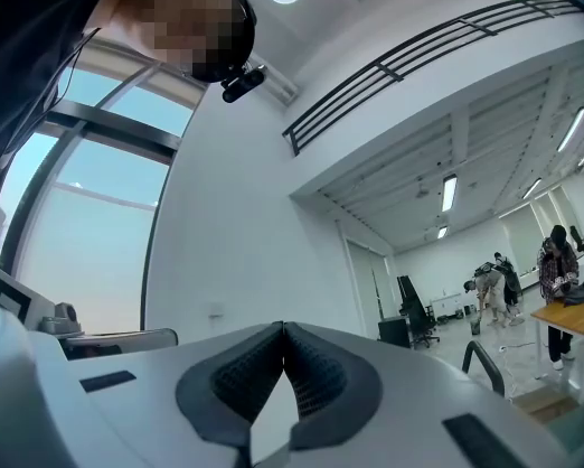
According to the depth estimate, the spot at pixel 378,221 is 3.39 m from the camera.
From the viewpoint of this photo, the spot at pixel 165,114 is 1.30 m away.
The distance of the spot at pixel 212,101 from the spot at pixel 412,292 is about 6.42 m.
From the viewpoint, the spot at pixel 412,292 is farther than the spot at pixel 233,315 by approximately 3.60 m.
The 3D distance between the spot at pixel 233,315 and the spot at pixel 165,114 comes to 2.05 m.
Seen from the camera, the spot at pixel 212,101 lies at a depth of 1.47 m.
